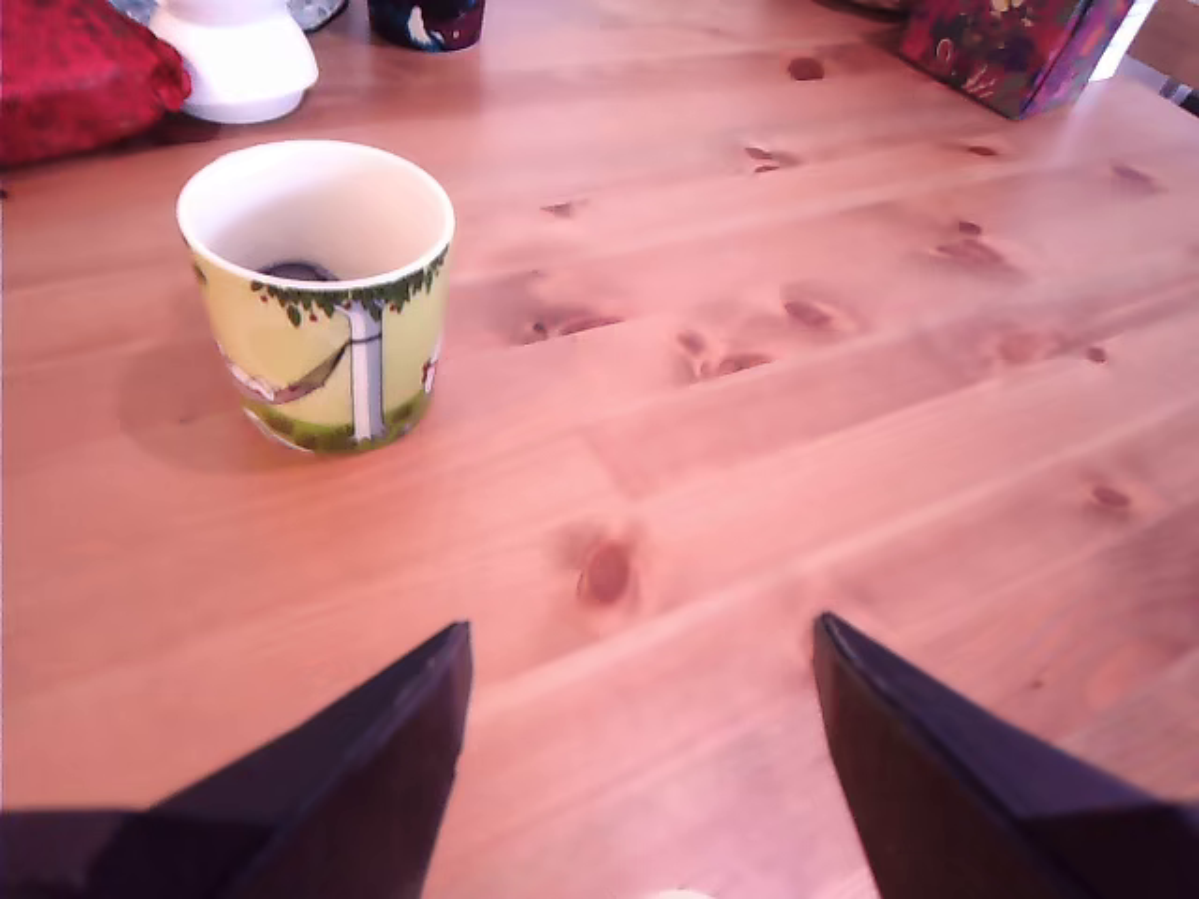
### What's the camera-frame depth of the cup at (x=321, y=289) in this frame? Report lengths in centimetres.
24.5

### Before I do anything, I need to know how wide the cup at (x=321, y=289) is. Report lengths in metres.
0.073

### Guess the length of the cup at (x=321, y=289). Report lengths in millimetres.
108

